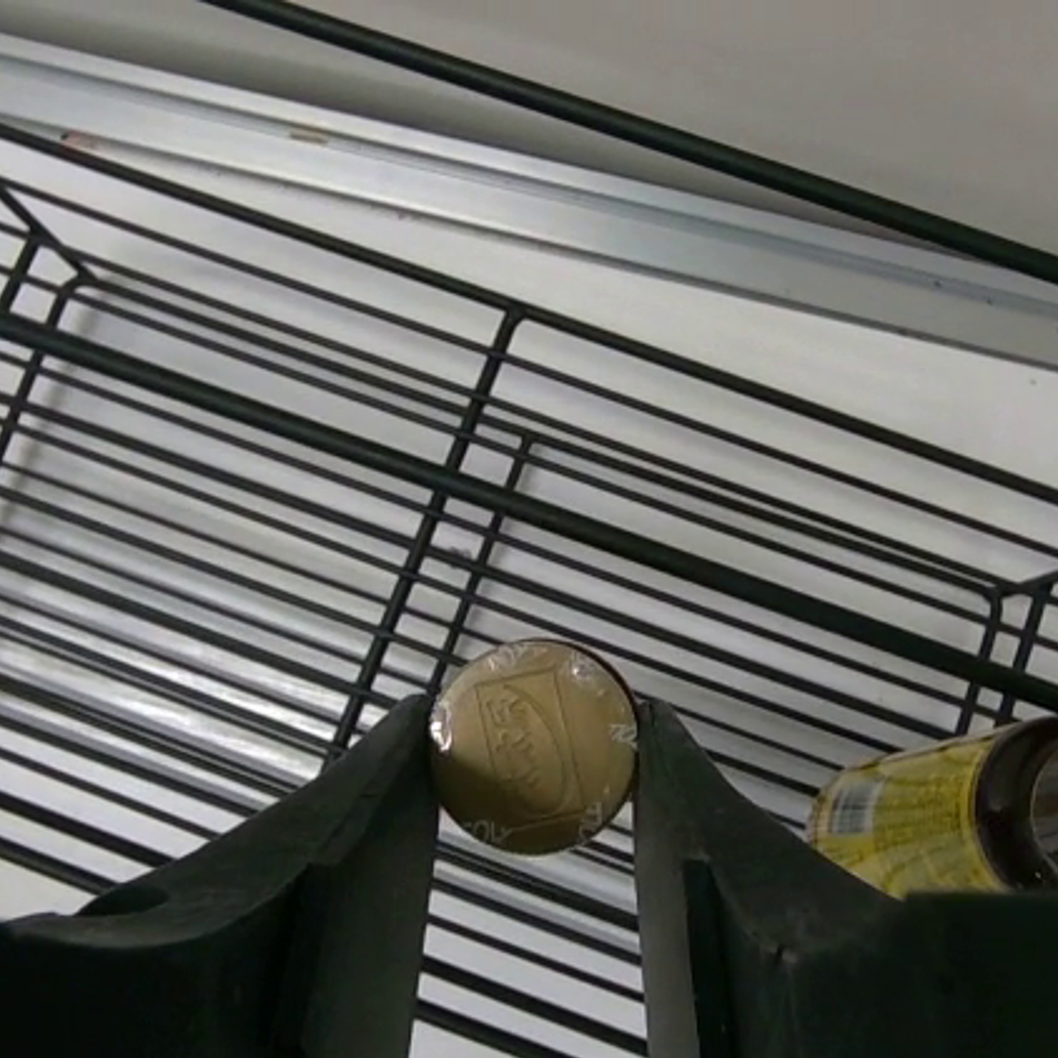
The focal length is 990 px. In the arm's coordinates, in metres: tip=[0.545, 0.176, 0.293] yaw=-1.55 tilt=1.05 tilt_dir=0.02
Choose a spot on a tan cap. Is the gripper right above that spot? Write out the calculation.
Tan cap: pixel (532, 728)
Going straight down, the gripper lands at: (535, 720)
Gap right in the image ≈ 0.000 m
Gap up in the image ≈ -0.002 m
Image right, in the arm's axes = (cos(yaw), sin(yaw)) = (cos(-1.55), sin(-1.55)) = (0.021, -1.000)
Image up, in the arm's axes = (-sin(yaw), cos(yaw)) = (1.000, 0.021)
Move = gap right × image right + gap up × image up = 0.000 × (0.021, -1.000) + (-0.002) × (1.000, 0.021) = (-0.002, 0.000) m
New position = tip + move = (0.545, 0.176) + (-0.002, 0.000) = (0.543, 0.176) m
Distance to move = √((-0.002)² + 0.000²) = 0.002 m
Lined up (within 0.02 m)? 0.002 < 0.02, so yes
